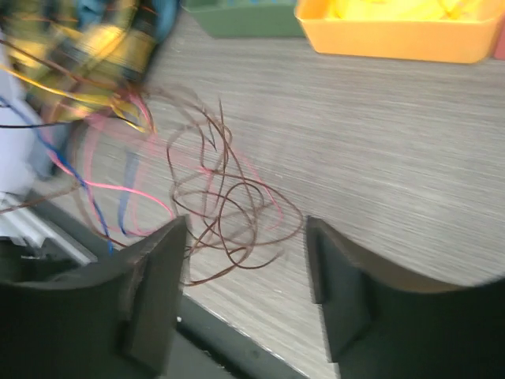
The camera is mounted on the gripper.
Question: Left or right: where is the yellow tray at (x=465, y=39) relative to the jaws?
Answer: From what I can see, right.

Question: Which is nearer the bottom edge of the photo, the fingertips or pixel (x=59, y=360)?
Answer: Pixel (x=59, y=360) is closer to the bottom edge than the fingertips.

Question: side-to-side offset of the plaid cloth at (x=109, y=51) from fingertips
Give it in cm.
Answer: It comes to 21.0 centimeters to the left.

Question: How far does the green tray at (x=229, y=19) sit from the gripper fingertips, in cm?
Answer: About 34.6 centimeters straight-line.

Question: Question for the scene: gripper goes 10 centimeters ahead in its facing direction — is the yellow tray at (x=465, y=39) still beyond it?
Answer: yep

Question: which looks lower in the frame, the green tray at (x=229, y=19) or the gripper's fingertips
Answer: The gripper's fingertips are lower in the frame.

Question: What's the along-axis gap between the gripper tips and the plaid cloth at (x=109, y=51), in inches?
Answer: I'd say 14.1 inches.

